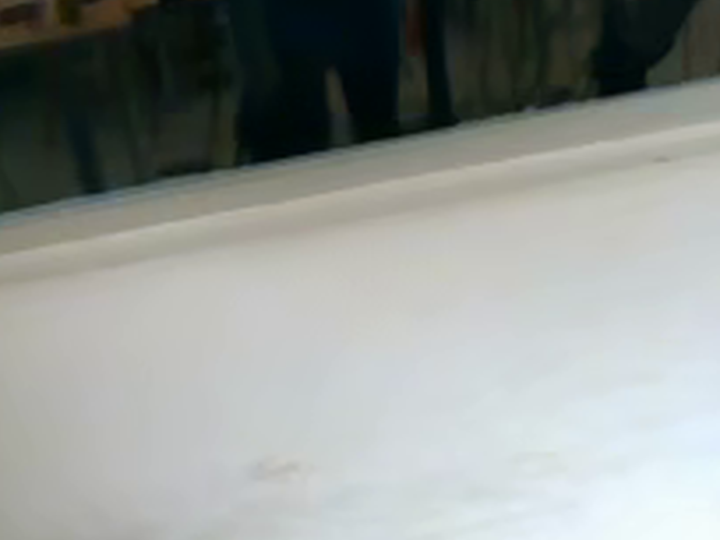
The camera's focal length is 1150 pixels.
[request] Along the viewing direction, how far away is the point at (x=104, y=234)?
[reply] 743 millimeters
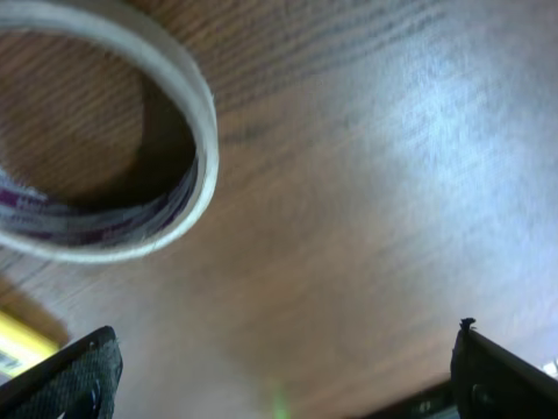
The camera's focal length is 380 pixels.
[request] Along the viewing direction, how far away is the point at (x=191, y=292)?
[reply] 204 millimeters
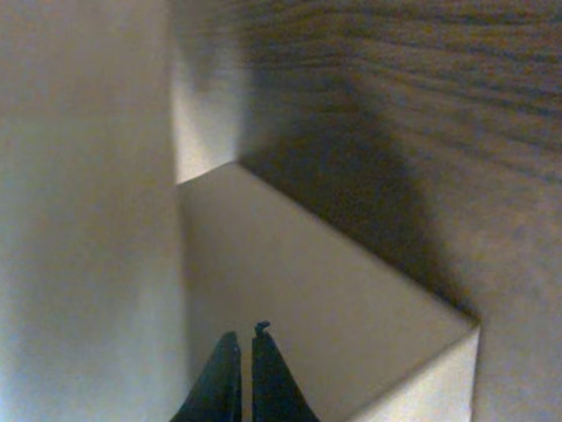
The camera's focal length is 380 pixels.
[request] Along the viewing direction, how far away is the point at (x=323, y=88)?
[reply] 147 millimeters
